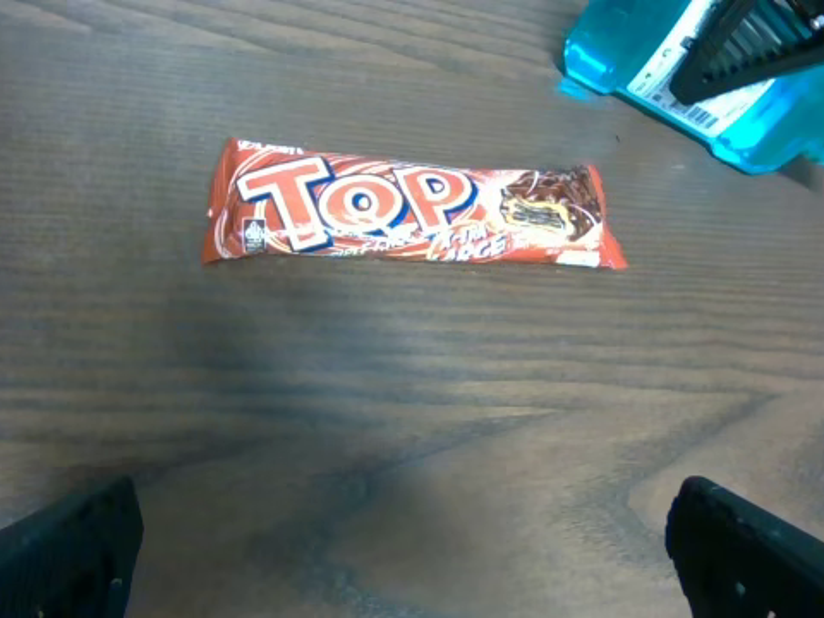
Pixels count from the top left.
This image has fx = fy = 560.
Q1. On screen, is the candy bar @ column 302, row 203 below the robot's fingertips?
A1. No.

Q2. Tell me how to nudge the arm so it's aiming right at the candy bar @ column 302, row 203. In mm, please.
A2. Shift it 36mm left and 17mm up.

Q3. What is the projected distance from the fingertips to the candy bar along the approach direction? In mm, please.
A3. The candy bar is 133mm ahead.

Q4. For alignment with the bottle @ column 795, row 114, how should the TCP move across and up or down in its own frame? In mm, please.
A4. The gripper should go 200mm right and 38mm up.

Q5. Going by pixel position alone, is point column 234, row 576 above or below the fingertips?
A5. In the photo, point column 234, row 576 is below the fingertips.

